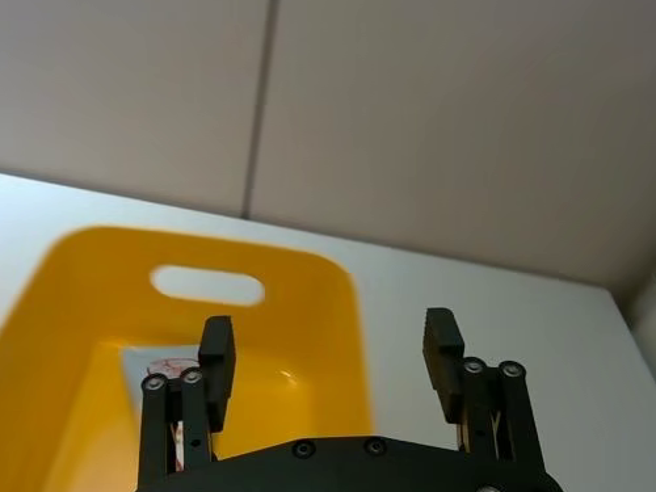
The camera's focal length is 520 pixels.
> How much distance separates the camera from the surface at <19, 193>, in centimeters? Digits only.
50.4
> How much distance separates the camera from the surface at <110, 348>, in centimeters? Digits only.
40.0
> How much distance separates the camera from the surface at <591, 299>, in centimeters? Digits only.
58.2
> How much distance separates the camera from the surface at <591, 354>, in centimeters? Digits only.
51.6
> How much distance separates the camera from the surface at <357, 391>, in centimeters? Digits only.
30.7
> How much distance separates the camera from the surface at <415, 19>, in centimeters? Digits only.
41.3
